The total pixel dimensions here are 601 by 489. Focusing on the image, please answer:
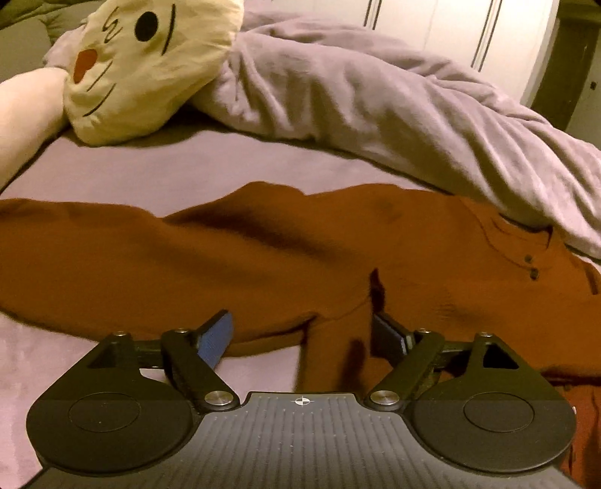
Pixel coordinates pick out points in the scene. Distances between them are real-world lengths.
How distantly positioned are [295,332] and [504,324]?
181 millimetres

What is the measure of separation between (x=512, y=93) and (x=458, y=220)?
2110 mm

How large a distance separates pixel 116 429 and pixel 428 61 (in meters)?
0.584

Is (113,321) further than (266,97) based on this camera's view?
No

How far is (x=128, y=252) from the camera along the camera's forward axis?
186 mm

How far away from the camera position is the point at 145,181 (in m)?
0.257

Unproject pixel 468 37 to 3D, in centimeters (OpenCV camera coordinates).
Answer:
(115.3, -145.1, 125.8)

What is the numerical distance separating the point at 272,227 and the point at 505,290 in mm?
228

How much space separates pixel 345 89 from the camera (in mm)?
309

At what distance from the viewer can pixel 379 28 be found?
4.697 feet

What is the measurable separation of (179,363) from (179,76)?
0.307 meters

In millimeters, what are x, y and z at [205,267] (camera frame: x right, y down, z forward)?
(-67, 13, 188)

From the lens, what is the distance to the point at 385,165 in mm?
354

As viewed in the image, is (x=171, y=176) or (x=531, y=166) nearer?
(x=171, y=176)

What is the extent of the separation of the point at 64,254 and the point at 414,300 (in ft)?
0.922

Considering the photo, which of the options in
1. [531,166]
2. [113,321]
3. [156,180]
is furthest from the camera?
[531,166]

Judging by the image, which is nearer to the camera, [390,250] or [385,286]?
[385,286]

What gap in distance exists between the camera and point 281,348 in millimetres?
168

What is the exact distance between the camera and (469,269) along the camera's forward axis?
23.1cm

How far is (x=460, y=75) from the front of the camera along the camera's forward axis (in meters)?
0.395

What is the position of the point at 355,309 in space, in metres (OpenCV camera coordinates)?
(0.036, 0.040, 0.181)

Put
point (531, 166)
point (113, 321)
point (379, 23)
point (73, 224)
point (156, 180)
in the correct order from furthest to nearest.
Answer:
point (379, 23)
point (531, 166)
point (156, 180)
point (73, 224)
point (113, 321)

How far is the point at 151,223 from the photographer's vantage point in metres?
0.208
